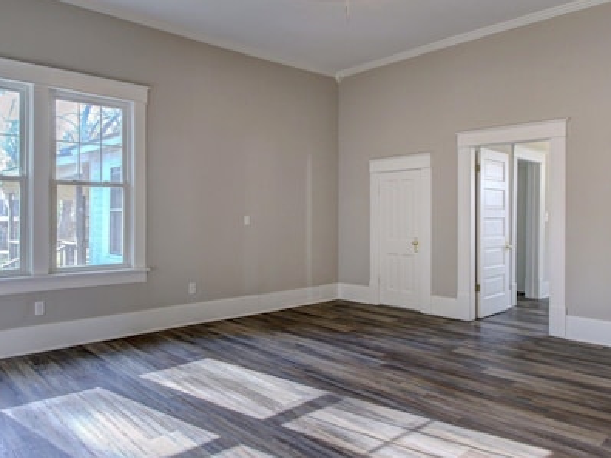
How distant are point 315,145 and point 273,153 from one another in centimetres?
80

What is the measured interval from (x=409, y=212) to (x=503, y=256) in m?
1.31

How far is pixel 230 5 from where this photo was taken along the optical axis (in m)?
4.55

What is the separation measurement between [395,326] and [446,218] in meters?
1.49

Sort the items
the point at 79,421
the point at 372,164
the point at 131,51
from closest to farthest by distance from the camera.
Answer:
1. the point at 79,421
2. the point at 131,51
3. the point at 372,164

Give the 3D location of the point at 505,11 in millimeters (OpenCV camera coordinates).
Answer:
(2005, -2215, 4992)

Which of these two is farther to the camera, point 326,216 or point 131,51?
point 326,216

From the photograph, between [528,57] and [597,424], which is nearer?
[597,424]

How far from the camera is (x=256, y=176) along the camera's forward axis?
600 cm

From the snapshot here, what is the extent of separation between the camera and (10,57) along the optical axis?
3.90 meters

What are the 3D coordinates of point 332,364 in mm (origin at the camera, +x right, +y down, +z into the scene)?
(211, 1144, 4109)

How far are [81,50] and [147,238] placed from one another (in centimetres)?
198

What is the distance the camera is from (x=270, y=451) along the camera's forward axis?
2599 mm

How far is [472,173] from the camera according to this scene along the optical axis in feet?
19.1

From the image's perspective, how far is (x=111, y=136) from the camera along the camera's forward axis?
4683mm

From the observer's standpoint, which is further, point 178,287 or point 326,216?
point 326,216

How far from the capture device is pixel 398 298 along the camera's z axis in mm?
6520

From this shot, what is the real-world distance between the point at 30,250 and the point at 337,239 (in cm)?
420

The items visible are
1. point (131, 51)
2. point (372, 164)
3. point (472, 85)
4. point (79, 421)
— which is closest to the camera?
point (79, 421)

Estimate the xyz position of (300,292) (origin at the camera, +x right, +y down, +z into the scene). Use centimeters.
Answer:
(-10, 86, 657)

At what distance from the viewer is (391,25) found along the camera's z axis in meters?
5.21

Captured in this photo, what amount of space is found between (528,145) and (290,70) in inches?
144

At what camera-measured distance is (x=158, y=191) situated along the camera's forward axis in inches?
196
